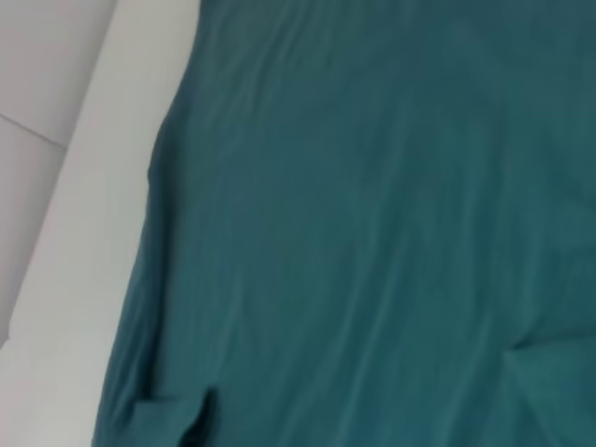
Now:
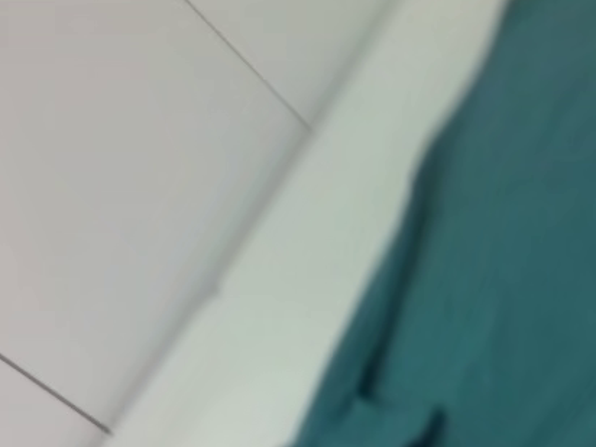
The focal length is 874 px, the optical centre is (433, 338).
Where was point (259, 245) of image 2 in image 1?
[36, 277]
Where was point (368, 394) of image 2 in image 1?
[150, 396]
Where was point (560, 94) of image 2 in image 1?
[266, 56]
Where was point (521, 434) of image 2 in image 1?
[279, 390]
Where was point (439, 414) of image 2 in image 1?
[210, 393]
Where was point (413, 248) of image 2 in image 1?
[166, 240]
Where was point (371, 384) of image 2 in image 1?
[151, 385]
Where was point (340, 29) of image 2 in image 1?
[64, 38]
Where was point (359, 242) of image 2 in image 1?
[122, 248]
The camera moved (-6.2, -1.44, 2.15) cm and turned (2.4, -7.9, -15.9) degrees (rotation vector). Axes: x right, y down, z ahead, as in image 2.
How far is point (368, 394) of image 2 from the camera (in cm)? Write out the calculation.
Same point in image 1: (150, 396)
Lens distortion: small
With the camera's turn undone = (150, 396) rotated by (-2.4, 7.9, 15.9) degrees = (267, 369)
Shift in x = 267 - 368 = -101 px
Pixels from centre = 267 - 433 = -166 px
Depth = (focal length · move right - pixels from centre · move ahead) / shift = (874 · (-6.2) - (-166) · 2.15) / (-101) = (-5418.8 - (-356.9)) / (-101) = -5061.9 / (-101) = 50.1 cm
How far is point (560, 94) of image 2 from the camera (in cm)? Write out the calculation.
Same point in image 1: (266, 56)
Lens distortion: small
With the camera's turn undone = (266, 56) rotated by (-2.4, 7.9, 15.9) degrees = (465, 81)
Shift in x = 465 - 560 = -95 px
Pixels from centre = 465 - 433 = 32 px
Depth = (focal length · move right - pixels from centre · move ahead) / shift = (874 · (-6.2) - 32 · 2.15) / (-95) = (-5418.8 - 68.8) / (-95) = -5487.6 / (-95) = 57.8 cm
